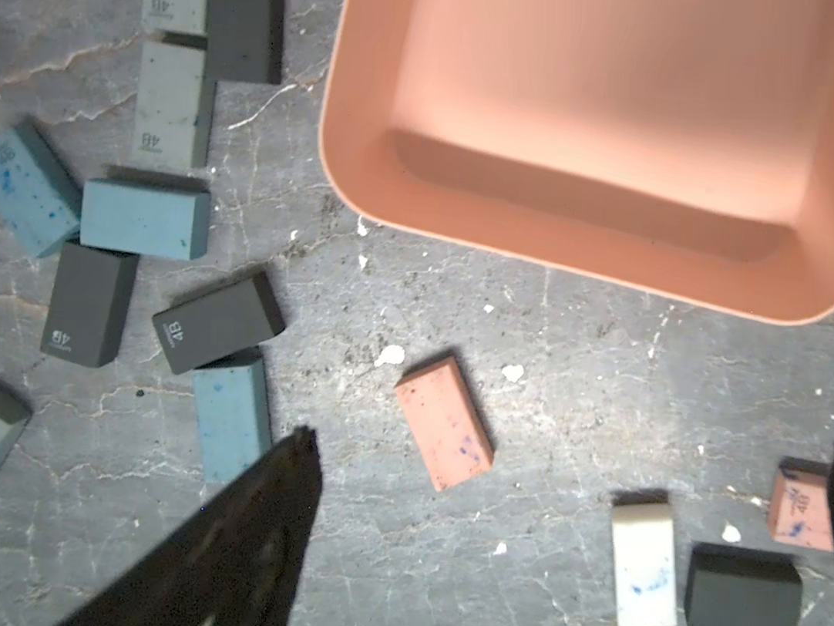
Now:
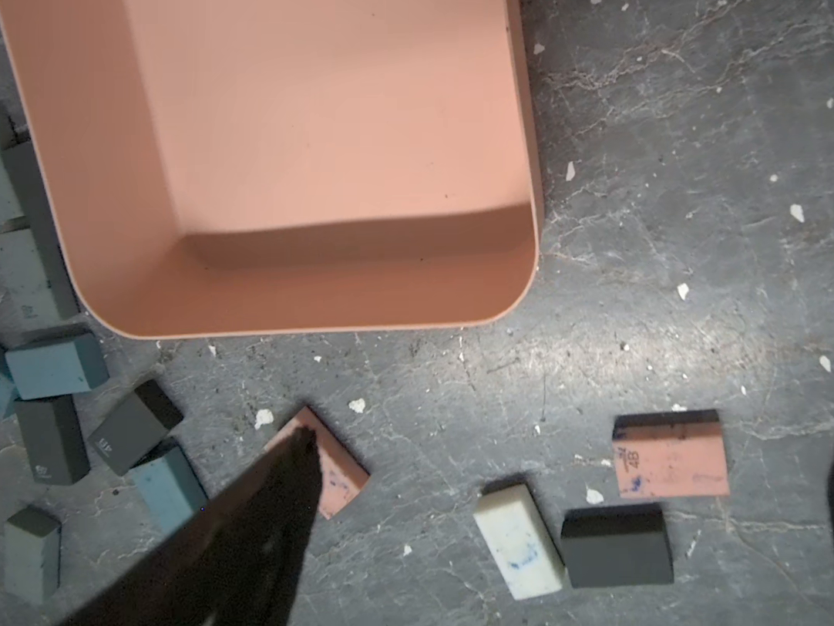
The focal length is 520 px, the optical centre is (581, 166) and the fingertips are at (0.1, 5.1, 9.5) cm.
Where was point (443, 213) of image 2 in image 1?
[695, 205]
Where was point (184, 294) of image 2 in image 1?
[395, 188]
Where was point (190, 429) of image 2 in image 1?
[287, 344]
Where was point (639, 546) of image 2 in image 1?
[773, 596]
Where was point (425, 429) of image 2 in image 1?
[579, 417]
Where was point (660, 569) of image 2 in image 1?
[785, 623]
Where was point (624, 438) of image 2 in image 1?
[797, 479]
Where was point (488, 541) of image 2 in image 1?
[619, 556]
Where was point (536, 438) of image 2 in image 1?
[695, 458]
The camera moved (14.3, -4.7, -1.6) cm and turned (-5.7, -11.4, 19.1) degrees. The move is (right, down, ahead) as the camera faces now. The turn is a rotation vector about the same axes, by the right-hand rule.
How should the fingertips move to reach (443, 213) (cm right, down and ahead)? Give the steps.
Match in image 1: (695, 205)
Lens distortion: small
Corrected for the turn = (695, 205) rotated by (5.7, 11.4, -19.1) degrees = (807, 95)
Shift in x = 807 - 443 = 364 px
Pixels from centre = 807 - 581 = 226 px
Depth = (focal length × move right - pixels from centre × move ahead) / shift = (520 × 14.3 - 226 × (-1.6)) / 364 = (7436 - (-361.6)) / 364 = 7797.6 / 364 = 21.4 cm
Right of the camera = (x - centre x) × depth / focal length = (443 - 581) × 21.4 / 520 = -5.7 cm
Down from the camera = (y - centre y) × depth / focal length = (213 - 166) × 21.4 / 520 = 1.9 cm
From the fingertips = (right, down, depth) - fingertips = (-5.7, 1.9, 21.4) - (0.1, 5.1, 9.5) = (-5.8, -3.2, 11.9) cm
Is that point where the fingertips would close? no
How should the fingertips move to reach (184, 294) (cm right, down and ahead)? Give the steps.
Match in image 1: (395, 188)
Lens distortion: small
Corrected for the turn = (395, 188) rotated by (5.7, 11.4, -19.1) degrees = (512, 177)
Shift in x = 512 - 184 = 328 px
Pixels from centre = 512 - 581 = -69 px
Depth = (focal length × move right - pixels from centre × move ahead) / shift = (520 × 14.3 - (-69) × (-1.6)) / 328 = (7436 - 110.4) / 328 = 7325.6 / 328 = 22.3 cm
Right of the camera ≈ -17.0 cm
Down from the camera ≈ 5.1 cm
From the fingertips = (right, down, depth) - fingertips = (-17.0, 5.1, 22.3) - (0.1, 5.1, 9.5) = (-17.1, 0.0, 12.8) cm
Is that point where the fingertips would close? no
